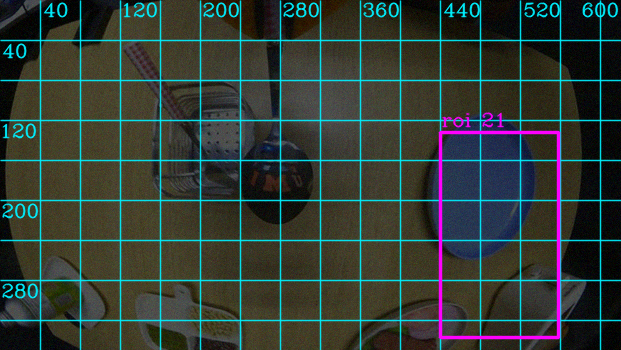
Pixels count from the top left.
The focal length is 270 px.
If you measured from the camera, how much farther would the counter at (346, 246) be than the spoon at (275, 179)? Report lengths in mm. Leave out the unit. 173
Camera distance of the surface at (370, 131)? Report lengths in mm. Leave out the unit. 302
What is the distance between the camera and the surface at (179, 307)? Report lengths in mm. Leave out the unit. 282
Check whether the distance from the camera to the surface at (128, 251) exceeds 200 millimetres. yes
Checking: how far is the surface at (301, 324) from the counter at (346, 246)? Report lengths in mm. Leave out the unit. 142
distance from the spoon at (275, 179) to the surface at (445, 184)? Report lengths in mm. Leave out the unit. 252
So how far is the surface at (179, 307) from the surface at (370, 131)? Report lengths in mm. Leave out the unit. 344
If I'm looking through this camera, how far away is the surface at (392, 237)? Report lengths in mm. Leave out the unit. 314
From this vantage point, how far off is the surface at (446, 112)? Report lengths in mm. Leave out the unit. 313
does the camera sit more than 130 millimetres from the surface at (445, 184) yes
